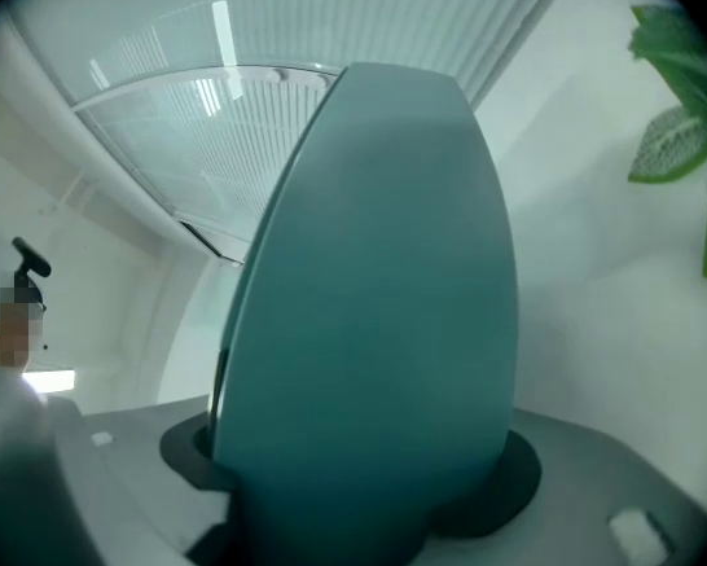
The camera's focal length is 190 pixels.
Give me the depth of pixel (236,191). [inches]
29 inches.
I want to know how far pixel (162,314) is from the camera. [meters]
It's about 1.72 meters away.
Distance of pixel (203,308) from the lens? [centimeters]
The depth is 181 centimeters.
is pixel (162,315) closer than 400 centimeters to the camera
yes
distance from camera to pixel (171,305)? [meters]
About 1.76 meters from the camera.
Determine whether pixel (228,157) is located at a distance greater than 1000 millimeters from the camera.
no
